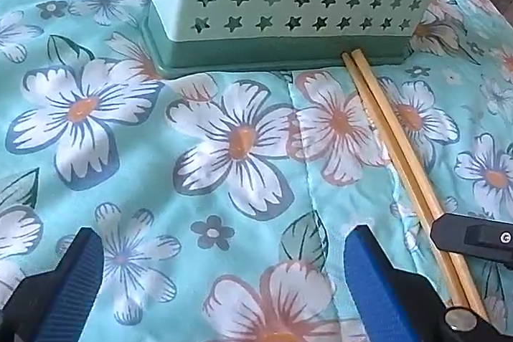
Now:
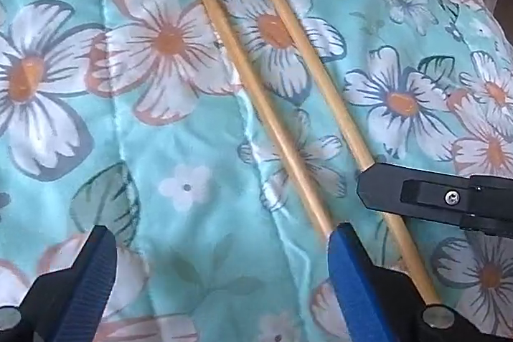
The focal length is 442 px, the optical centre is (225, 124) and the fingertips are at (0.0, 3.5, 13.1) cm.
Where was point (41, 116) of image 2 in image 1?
[253, 171]
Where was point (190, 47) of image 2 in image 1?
[354, 128]
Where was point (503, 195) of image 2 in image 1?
out of view
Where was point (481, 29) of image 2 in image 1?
out of view
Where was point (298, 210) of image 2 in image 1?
[428, 252]
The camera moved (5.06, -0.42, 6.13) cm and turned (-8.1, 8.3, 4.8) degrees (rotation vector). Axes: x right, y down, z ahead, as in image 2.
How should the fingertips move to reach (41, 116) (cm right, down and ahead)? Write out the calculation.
Match in image 1: (253, 171)
Lens distortion: too large to triangulate
Depth ≈ 14.9 cm
Right of the camera ≈ -6.6 cm
Down from the camera ≈ -0.3 cm
From the fingertips = (right, down, depth) - fingertips = (-6.6, -0.3, 14.9) - (0.0, 3.5, 13.1) = (-6.6, -3.8, 1.8) cm
Between the fingers? no
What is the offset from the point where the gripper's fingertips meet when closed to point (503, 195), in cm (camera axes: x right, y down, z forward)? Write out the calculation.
Match in image 1: out of view, so can't triangulate
Depth ≈ 11.9 cm
Right of the camera ≈ 8.8 cm
Down from the camera ≈ 2.2 cm
From the fingertips = (right, down, depth) - fingertips = (8.8, 2.2, 11.9) - (0.0, 3.5, 13.1) = (8.8, -1.3, -1.2) cm
Between the fingers? no
